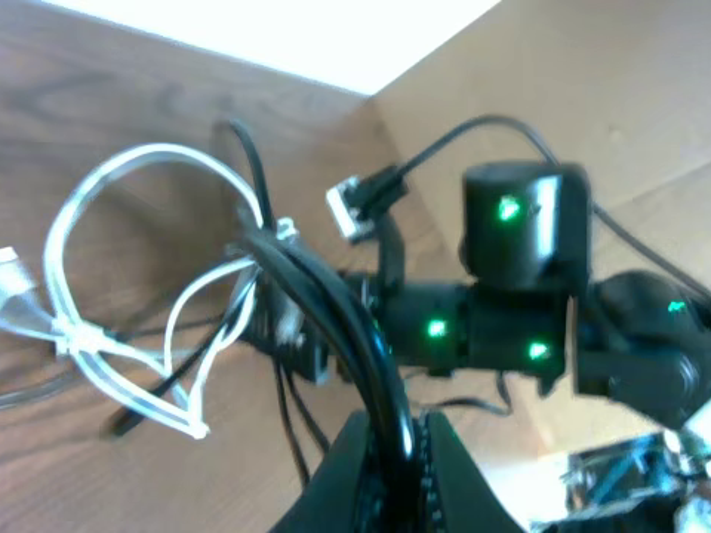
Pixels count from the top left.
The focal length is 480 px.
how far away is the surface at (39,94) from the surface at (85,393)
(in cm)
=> Close to 23.3 cm.
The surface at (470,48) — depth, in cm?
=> The camera is 85.2 cm from the surface at (470,48).
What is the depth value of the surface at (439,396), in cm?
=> It's 68.3 cm away.
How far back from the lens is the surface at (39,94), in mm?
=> It's roughly 388 mm from the lens.
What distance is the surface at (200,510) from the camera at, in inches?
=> Roughly 13.7 in.
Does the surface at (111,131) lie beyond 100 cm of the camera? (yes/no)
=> no
